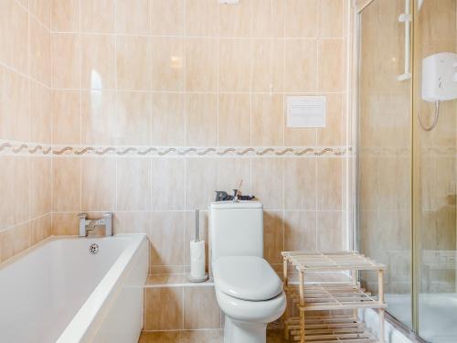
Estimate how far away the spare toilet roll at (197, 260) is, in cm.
199.8
